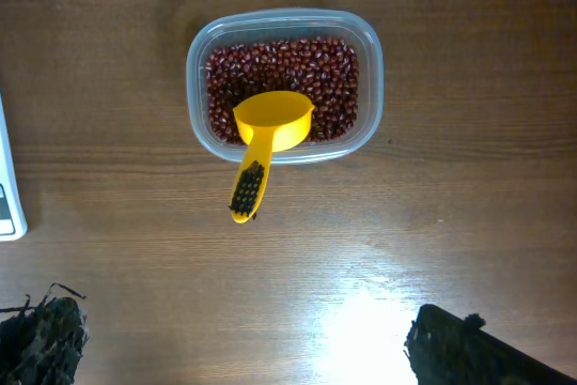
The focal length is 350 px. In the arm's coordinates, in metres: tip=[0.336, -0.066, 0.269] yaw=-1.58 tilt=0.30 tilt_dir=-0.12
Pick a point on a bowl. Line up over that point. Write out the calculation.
Bowl: at (287, 22)
Spot straight below the gripper: (244, 220)
Gap right in the picture ≈ 0.036 m
Gap up in the picture ≈ 0.145 m
Picture right, in the arm's axes = (cos(yaw), sin(yaw)) = (cos(-1.58), sin(-1.58)) = (-0.009, -1.000)
Picture up, in the arm's axes = (-sin(yaw), cos(yaw)) = (1.000, -0.009)
Move = gap right · picture right + gap up · picture up = 0.036 · (-0.009, -1.000) + 0.145 · (1.000, -0.009) = (0.145, -0.037) m
Goal = tip + move = (0.336, -0.066) + (0.145, -0.037) = (0.481, -0.103) m
Distance to move = √(0.145² + (-0.037)²) = 0.150 m
Lined up to begin with (within 0.02 m)? 0.150 ≥ 0.02, so no
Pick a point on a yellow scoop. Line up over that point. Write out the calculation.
Yellow scoop: at (273, 113)
Spot straight below the gripper: (244, 220)
Gap right in the picture ≈ 0.023 m
Gap up in the picture ≈ 0.073 m
Picture right, in the arm's axes = (cos(yaw), sin(yaw)) = (cos(-1.58), sin(-1.58)) = (-0.009, -1.000)
Picture up, in the arm's axes = (-sin(yaw), cos(yaw)) = (1.000, -0.009)
Move = gap right · picture right + gap up · picture up = 0.023 · (-0.009, -1.000) + 0.073 · (1.000, -0.009) = (0.073, -0.024) m
Goal = tip + move = (0.336, -0.066) + (0.073, -0.024) = (0.409, -0.090) m
Distance to move = √(0.073² + (-0.024)²) = 0.077 m
Lined up to begin with (within 0.02 m)? 0.077 ≥ 0.02, so no
